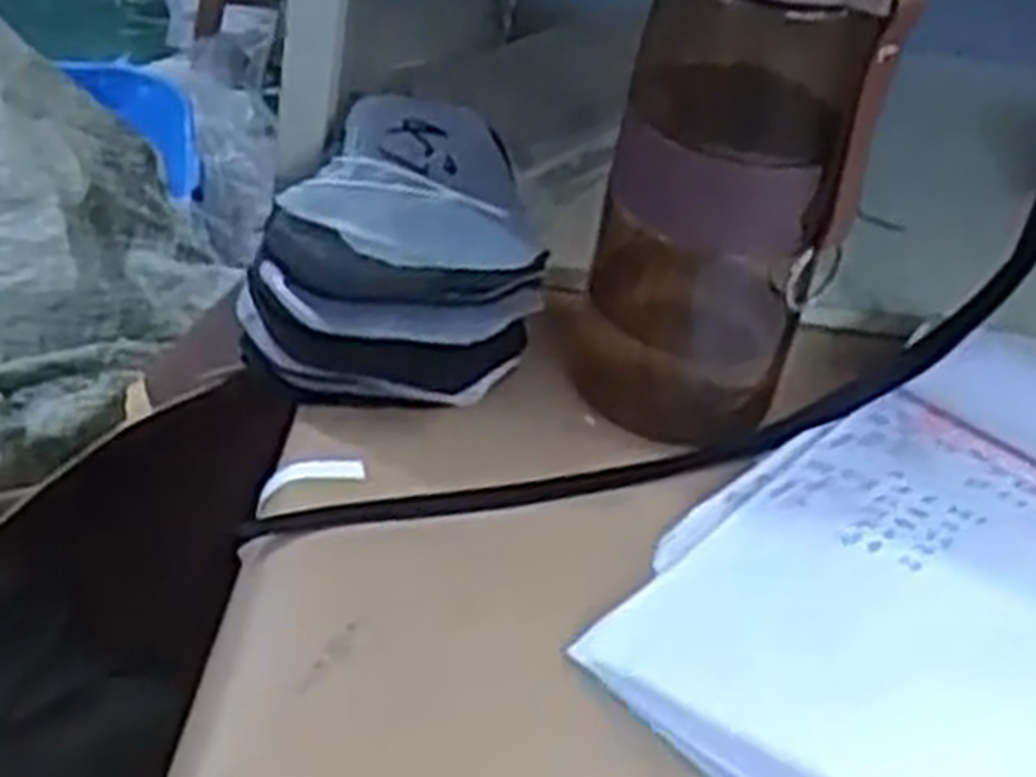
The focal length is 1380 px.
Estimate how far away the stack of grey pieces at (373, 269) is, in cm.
52.8
